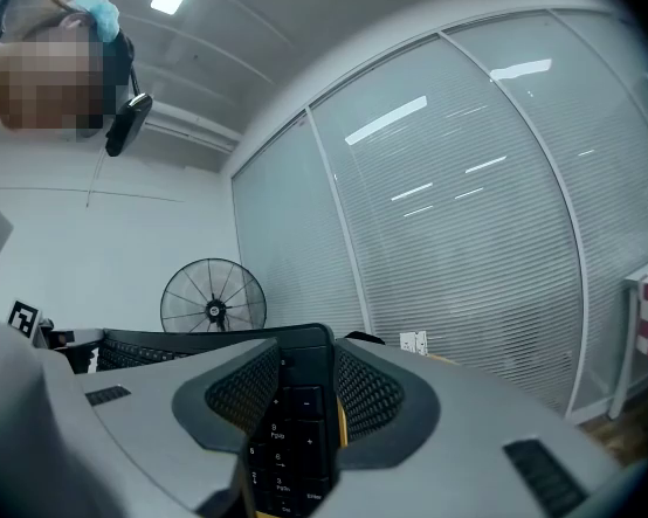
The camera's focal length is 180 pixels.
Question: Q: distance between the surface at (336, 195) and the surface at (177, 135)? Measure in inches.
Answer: 71.4

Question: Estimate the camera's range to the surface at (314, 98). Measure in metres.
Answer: 0.956

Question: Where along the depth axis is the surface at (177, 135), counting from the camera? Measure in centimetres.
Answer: 119.9

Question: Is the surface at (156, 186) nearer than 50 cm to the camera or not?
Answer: No

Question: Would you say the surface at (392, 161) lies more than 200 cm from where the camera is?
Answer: No

